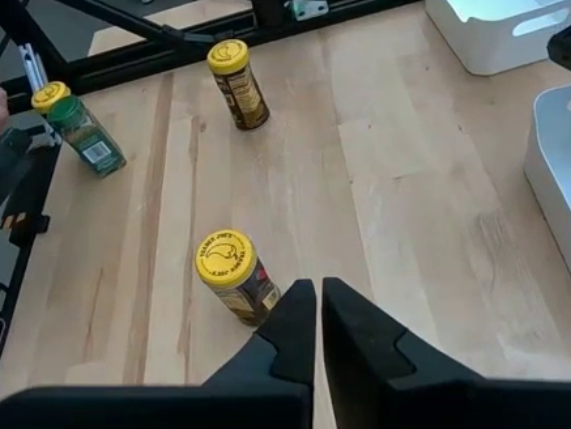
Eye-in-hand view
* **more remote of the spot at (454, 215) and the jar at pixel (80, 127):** the jar at pixel (80, 127)
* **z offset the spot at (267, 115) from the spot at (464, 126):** 0.077 meters
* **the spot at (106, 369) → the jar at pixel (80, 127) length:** 0.292 meters
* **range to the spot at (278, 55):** 0.640 meters
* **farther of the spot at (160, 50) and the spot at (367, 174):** the spot at (160, 50)
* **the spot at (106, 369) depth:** 0.423 meters
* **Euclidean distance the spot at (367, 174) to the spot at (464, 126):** 0.124 meters
